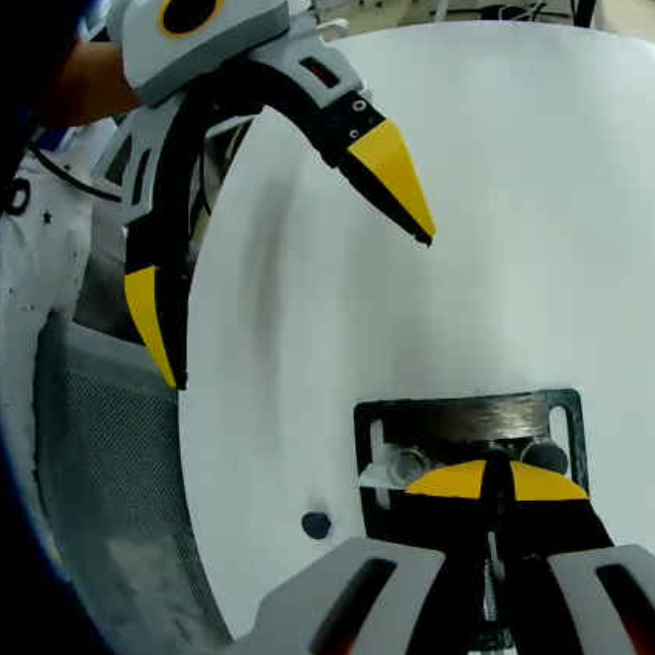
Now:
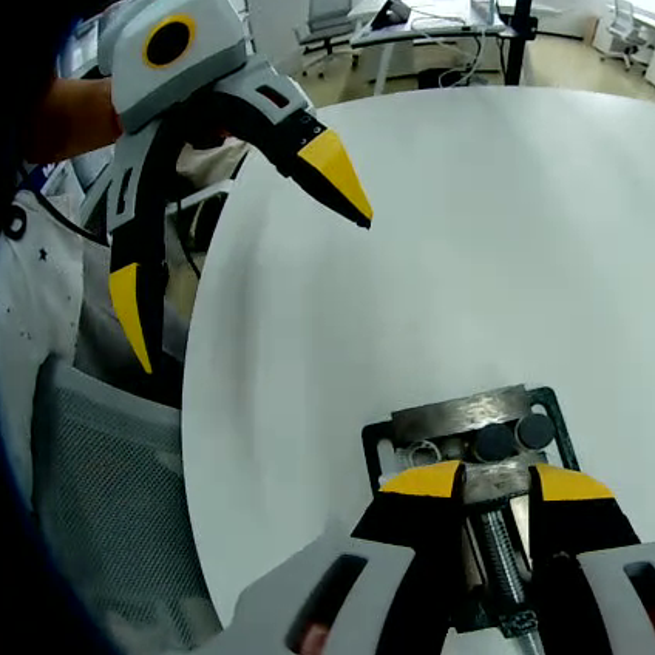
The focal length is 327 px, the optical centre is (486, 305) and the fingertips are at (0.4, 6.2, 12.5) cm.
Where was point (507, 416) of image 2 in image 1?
[518, 433]
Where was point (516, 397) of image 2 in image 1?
[533, 408]
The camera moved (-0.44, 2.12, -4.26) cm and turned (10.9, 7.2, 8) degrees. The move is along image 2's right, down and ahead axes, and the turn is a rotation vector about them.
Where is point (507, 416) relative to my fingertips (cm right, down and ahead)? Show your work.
Same point in image 1: (518, 433)
Lens distortion: small
Without the rotation = (518, 433) rotated by (-10.9, -7.2, -8) degrees = (502, 506)
Disparity in y = 506 - 416 = 90 px
Pixels from centre = 506 - 305 = 201 px
Depth = (focal length · move down - pixels from centre · move ahead) / disparity = (327 · 2.12 - 201 · (-4.26)) / 90 = (693.24 - (-856.26)) / 90 = 1549.5 / 90 = 17.2 cm
Right of the camera ≈ 1.1 cm
Down from the camera ≈ 6.0 cm
From the fingertips = (right, down, depth) - fingertips = (1.1, 6.0, 17.2) - (0.4, 6.2, 12.5) = (0.7, -0.2, 4.7) cm
Between the fingers? no
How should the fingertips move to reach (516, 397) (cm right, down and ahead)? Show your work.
Same point in image 1: (533, 408)
Lens distortion: small
Without the rotation = (533, 408) rotated by (-10.9, -7.2, -8) degrees = (513, 474)
Disparity in y = 474 - 397 = 77 px
Pixels from centre = 474 - 305 = 169 px
Depth = (focal length · move down - pixels from centre · move ahead) / disparity = (327 · 2.12 - 169 · (-4.26)) / 77 = (693.24 - (-719.94)) / 77 = 1413.18 / 77 = 18.4 cm
Right of the camera ≈ 1.7 cm
Down from the camera ≈ 5.3 cm
From the fingertips = (right, down, depth) - fingertips = (1.7, 5.3, 18.4) - (0.4, 6.2, 12.5) = (1.3, -0.9, 5.9) cm
Between the fingers? no
